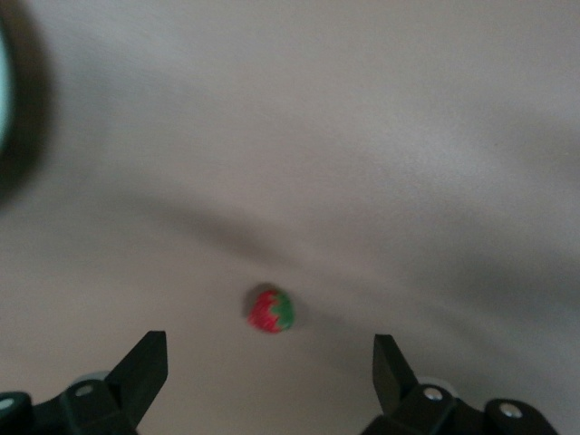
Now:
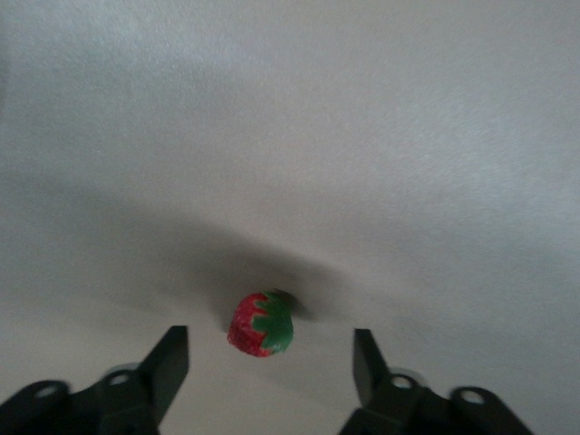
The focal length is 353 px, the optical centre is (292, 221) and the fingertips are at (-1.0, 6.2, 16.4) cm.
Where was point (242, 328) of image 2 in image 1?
[259, 316]
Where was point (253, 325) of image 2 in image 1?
[267, 314]
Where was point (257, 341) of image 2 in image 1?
[270, 323]
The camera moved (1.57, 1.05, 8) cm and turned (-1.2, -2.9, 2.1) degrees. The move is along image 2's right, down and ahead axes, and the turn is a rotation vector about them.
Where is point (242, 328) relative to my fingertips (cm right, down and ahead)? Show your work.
In image 1: (259, 316)
Lens distortion: small
Corrected for the turn = (259, 316) rotated by (1.2, 2.9, -2.1) degrees = (280, 309)
Parallax in x = 280 − 242 = 38 px
Pixels from centre = 280 − 292 = -12 px
Depth = (focal length × move right − pixels from centre × move ahead) / parallax = (353 × 1.57 − (-12) × 8) / 38 = (554.21 − (-96)) / 38 = 650.21 / 38 = 17.1 cm
Right of the camera = (x − centre x) × depth / focal length = (242 − 292) × 17.1 / 353 = -2.4 cm
Down from the camera = (y − centre y) × depth / focal length = (328 − 221) × 17.1 / 353 = 5.2 cm
Offset = (right, down, depth) − fingertips = (-2.4, 5.2, 17.1) − (-1.0, 6.2, 16.4) = (-1.4, -1.0, 0.7) cm
Would the fingertips close on that exact spot? maybe
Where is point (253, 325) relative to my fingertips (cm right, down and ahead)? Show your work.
In image 1: (267, 314)
Lens distortion: small
Corrected for the turn = (267, 314) rotated by (1.2, 2.9, -2.1) degrees = (288, 306)
Parallax in x = 288 − 253 = 35 px
Pixels from centre = 288 − 292 = -4 px
Depth = (focal length × move right − pixels from centre × move ahead) / parallax = (353 × 1.57 − (-4) × 8) / 35 = (554.21 − (-32)) / 35 = 586.21 / 35 = 16.7 cm
Right of the camera = (x − centre x) × depth / focal length = (253 − 292) × 16.7 / 353 = -1.8 cm
Down from the camera = (y − centre y) × depth / focal length = (325 − 221) × 16.7 / 353 = 4.9 cm
Offset = (right, down, depth) − fingertips = (-1.8, 4.9, 16.7) − (-1.0, 6.2, 16.4) = (-0.8, -1.3, 0.3) cm
Would the fingertips close on that exact spot? maybe
